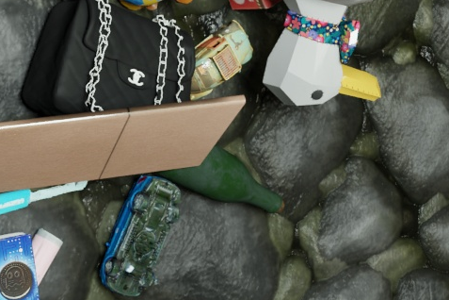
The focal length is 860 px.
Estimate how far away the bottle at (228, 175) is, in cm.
90.9
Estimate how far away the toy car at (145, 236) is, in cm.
85.6
